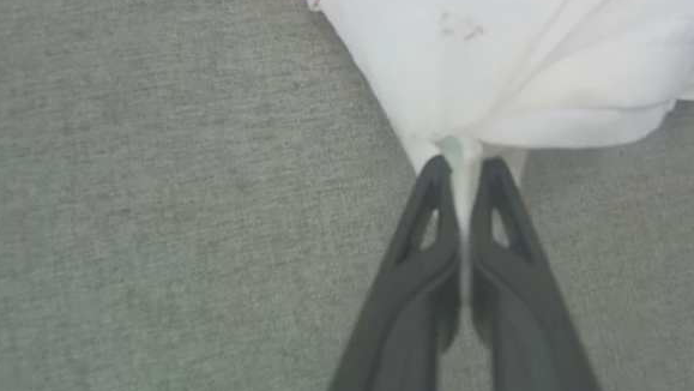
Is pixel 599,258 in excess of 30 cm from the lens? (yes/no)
no
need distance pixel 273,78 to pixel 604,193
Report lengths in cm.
about 11.0 cm
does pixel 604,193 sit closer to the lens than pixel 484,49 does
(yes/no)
no
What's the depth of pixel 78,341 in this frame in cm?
about 18.0 cm
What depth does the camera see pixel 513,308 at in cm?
about 7.1 cm
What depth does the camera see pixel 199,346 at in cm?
about 17.8 cm
